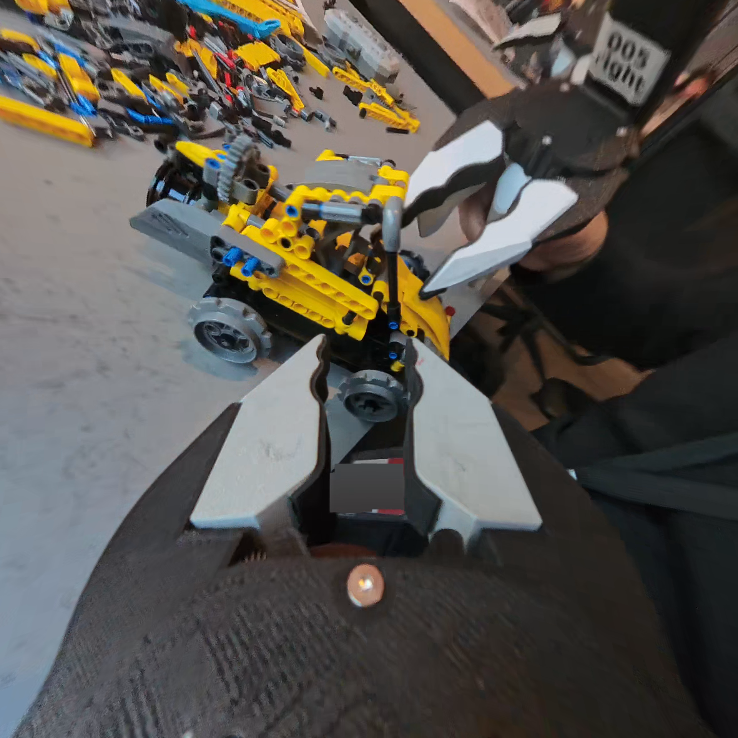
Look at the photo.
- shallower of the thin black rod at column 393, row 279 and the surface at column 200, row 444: the surface at column 200, row 444
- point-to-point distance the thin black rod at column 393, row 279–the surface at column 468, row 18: 0.75m
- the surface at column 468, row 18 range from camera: 0.56m
